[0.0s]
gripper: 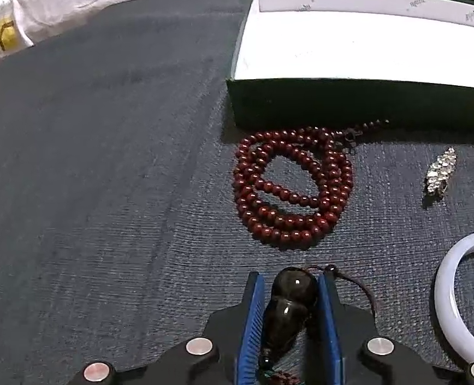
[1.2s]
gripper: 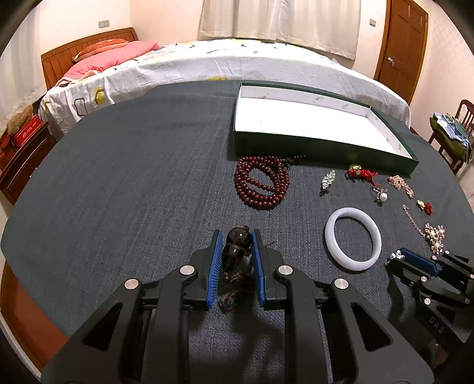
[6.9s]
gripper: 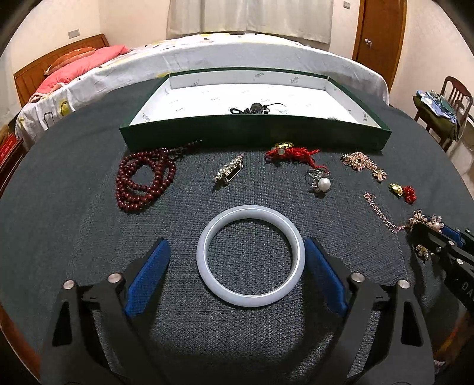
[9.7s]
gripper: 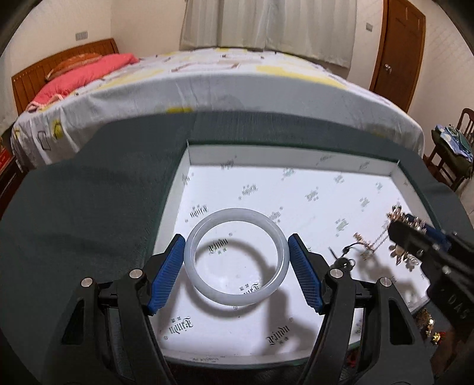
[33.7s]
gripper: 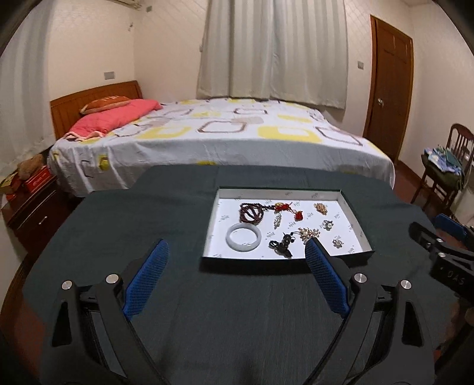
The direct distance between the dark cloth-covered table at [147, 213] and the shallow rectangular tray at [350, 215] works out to 49.7 cm.
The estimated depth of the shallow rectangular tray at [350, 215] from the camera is 38.1 cm.
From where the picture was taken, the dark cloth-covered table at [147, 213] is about 41.1 cm away.
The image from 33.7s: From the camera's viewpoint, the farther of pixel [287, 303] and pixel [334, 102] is pixel [334, 102].
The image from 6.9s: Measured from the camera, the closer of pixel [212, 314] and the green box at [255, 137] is pixel [212, 314].
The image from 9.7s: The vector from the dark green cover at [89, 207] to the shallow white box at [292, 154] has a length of 26.2 cm.
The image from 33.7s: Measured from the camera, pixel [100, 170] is 75.0 cm away.
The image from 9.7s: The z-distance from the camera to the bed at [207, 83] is 38.5 cm.
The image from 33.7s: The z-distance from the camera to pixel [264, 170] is 63.7 cm.
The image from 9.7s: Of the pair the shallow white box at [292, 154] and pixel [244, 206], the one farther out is the shallow white box at [292, 154].
